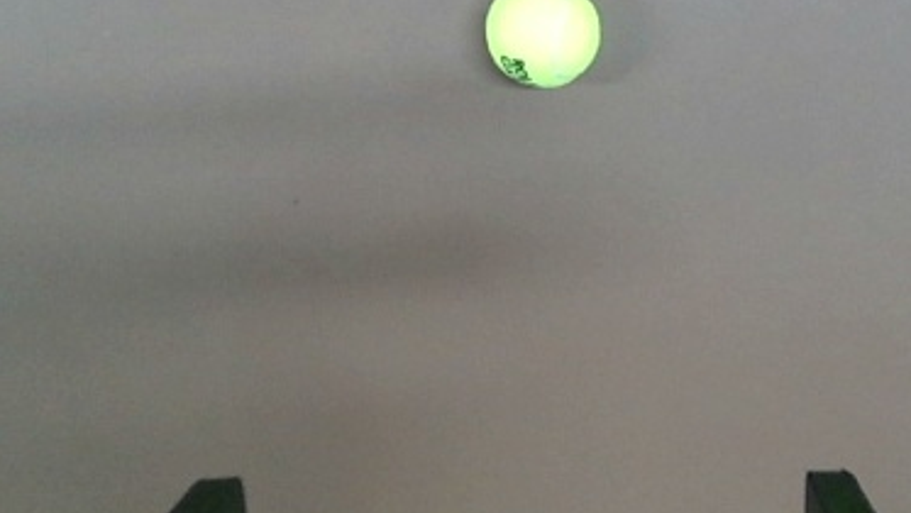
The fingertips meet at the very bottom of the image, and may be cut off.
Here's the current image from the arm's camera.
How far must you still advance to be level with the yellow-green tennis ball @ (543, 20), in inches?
16 in
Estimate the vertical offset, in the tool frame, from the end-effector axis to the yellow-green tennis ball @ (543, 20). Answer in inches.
Up 3 in
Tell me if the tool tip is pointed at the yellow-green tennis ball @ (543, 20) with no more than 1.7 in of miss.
No
